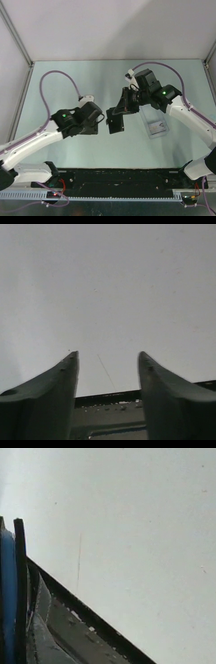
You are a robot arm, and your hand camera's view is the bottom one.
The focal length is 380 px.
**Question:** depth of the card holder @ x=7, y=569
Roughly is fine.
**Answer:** ~13cm

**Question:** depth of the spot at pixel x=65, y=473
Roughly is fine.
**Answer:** ~40cm

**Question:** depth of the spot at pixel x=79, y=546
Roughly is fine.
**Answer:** ~42cm

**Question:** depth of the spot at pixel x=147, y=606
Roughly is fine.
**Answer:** ~39cm

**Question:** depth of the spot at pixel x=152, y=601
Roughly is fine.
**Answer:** ~38cm

